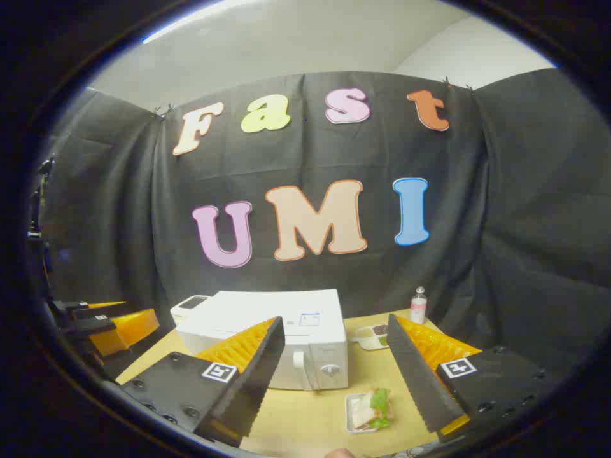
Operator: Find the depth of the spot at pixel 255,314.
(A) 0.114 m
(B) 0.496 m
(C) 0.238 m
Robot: B
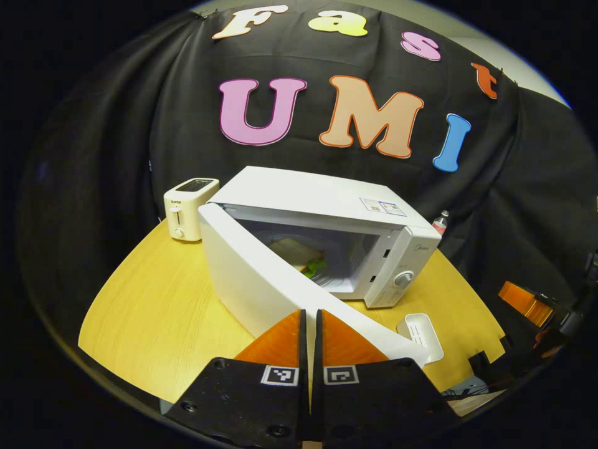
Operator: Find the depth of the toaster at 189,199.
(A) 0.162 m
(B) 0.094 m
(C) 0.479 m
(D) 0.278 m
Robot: C
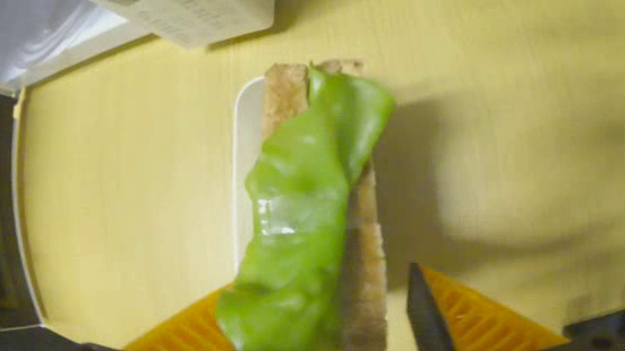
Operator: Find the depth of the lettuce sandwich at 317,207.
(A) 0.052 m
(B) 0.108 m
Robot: B
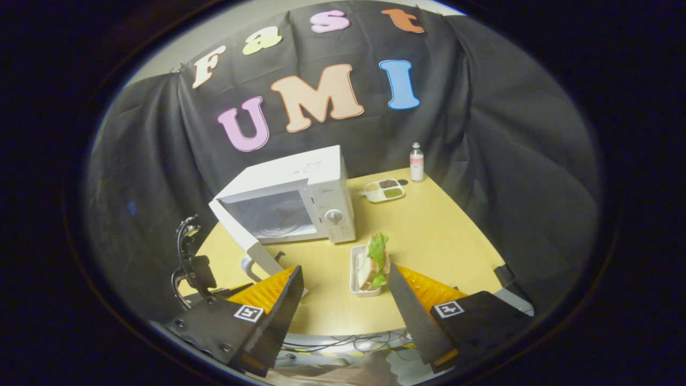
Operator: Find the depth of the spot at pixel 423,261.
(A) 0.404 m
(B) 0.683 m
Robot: A
